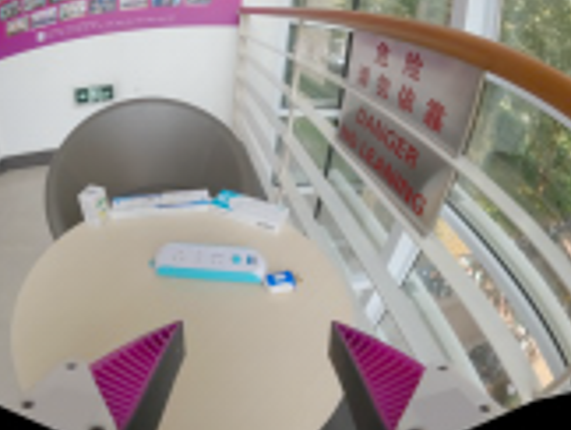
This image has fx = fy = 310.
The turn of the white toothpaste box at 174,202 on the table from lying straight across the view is 18 deg.
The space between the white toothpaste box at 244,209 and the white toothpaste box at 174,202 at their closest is 1 cm.
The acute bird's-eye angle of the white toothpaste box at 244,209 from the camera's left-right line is 17 deg.
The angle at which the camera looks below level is 37 deg.
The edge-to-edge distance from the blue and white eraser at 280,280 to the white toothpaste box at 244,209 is 13 cm.
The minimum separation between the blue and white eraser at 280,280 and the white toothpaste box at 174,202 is 22 cm.
